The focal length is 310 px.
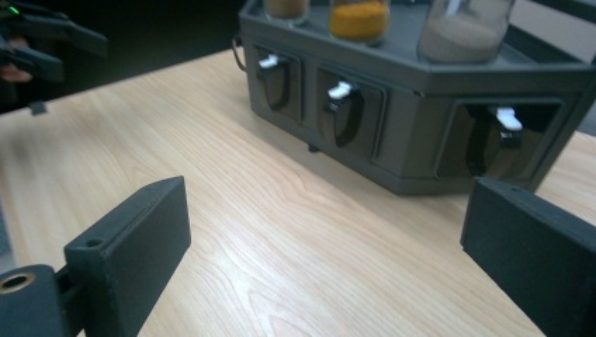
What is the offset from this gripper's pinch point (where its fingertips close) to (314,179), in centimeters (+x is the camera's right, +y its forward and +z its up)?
(0.9, 22.0, -0.4)

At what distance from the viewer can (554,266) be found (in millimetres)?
67

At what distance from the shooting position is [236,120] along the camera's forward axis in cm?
43.6

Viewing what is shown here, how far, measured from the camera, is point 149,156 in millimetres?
376

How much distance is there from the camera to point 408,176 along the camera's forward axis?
0.283 meters

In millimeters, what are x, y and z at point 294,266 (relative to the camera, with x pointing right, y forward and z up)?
(-2, 252, -80)

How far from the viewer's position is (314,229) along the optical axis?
0.280 m

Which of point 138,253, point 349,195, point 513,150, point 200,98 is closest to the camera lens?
point 138,253

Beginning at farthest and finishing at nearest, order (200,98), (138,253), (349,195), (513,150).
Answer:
1. (200,98)
2. (349,195)
3. (513,150)
4. (138,253)

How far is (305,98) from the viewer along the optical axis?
1.091ft

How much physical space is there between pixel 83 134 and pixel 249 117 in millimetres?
231

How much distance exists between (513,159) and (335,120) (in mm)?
145

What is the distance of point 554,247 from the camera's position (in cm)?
6.6

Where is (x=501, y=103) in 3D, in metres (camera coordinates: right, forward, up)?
(0.152, 0.227, 0.049)

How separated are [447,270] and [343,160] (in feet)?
0.479

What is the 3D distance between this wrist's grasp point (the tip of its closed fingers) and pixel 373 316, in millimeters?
152

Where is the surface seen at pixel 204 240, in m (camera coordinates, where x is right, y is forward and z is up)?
(-0.084, 0.276, -0.065)

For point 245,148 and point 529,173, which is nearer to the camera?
point 529,173

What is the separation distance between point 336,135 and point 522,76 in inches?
5.95

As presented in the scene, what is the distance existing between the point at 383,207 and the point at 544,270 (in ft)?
0.760

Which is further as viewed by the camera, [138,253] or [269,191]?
[269,191]

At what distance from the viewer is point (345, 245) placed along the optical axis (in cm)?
26.7

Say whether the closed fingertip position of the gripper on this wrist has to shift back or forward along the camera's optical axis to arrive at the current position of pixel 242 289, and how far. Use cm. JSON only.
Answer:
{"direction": "forward", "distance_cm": 12.5}

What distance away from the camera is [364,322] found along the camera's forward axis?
0.216 m

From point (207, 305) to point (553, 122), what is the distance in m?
0.299

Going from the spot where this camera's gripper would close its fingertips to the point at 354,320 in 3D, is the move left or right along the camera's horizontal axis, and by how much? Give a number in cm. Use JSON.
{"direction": "right", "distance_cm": 3.2}

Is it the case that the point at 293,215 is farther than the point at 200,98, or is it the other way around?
the point at 200,98
